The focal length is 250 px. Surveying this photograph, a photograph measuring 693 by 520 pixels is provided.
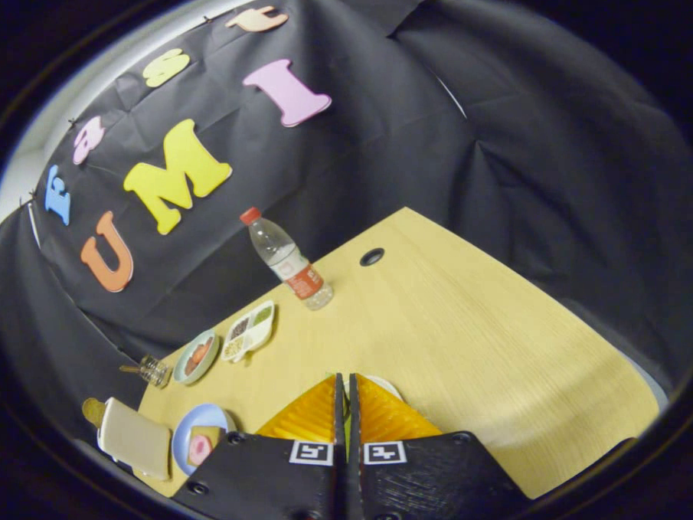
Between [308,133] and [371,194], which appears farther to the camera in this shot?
[371,194]

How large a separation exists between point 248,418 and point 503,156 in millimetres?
979

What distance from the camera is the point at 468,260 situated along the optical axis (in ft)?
1.100

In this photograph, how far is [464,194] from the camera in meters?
0.775

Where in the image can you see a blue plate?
[184, 436]

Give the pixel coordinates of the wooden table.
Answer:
[472,347]

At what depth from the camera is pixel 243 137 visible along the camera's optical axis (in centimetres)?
62.7

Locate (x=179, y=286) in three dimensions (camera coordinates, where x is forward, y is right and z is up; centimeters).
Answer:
(75.2, -61.7, -10.4)

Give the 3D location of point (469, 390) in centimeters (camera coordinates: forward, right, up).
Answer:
(17.1, 11.0, -13.5)

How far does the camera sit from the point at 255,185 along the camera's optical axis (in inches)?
27.33

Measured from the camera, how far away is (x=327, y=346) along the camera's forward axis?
34.6 centimetres

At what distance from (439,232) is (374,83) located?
614 mm

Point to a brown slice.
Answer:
[93,409]

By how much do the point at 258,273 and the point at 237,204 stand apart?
0.892 feet

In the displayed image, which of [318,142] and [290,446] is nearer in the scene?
[290,446]

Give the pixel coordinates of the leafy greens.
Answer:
[347,433]

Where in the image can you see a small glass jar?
(152, 370)

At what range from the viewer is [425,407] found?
0.182 m

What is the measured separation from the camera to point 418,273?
14.89 inches

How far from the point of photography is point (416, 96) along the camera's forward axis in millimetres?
610

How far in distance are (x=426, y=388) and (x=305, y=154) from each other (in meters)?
0.731

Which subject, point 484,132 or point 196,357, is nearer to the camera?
point 196,357

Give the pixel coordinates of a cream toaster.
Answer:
(133, 440)
